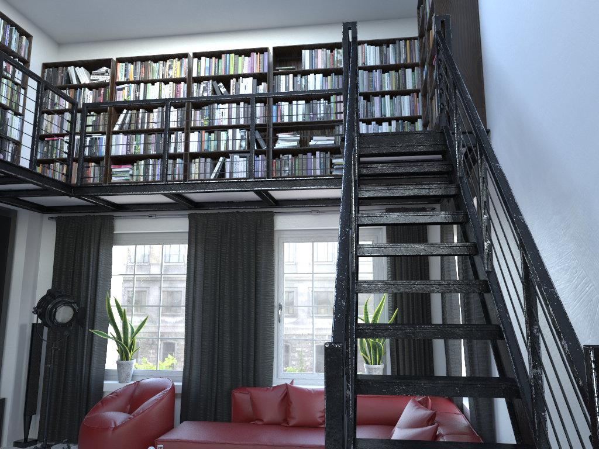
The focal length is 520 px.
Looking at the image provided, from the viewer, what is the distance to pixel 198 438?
4.22 meters

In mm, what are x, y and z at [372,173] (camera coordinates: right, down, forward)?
(430, -178, 3037)

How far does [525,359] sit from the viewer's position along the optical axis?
104 inches

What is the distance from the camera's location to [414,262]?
5.17 m

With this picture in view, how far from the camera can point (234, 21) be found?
19.1 feet

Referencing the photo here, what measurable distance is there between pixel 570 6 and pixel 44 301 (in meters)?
4.84

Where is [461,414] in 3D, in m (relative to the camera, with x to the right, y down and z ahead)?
(1.25, 1.62, 3.98)

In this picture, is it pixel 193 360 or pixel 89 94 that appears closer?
pixel 193 360

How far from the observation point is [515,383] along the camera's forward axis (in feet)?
5.61

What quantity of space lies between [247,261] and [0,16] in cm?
337

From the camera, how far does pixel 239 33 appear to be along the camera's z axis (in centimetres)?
600

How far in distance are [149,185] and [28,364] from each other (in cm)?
240

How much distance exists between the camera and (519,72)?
8.56 feet

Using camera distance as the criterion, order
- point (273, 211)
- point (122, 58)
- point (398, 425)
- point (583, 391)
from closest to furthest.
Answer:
point (583, 391) → point (398, 425) → point (273, 211) → point (122, 58)

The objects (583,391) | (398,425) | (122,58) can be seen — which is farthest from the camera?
(122,58)

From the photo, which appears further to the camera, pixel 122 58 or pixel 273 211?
pixel 122 58

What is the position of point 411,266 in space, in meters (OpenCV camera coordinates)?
(1.11, 0.63, 5.16)

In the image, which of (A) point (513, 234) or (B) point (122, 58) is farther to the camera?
(B) point (122, 58)

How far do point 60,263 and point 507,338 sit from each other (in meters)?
5.11

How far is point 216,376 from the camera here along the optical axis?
5.19 metres

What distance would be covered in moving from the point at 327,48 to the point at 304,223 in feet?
6.26

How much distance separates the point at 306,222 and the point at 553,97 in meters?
3.54

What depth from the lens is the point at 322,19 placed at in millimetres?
5766
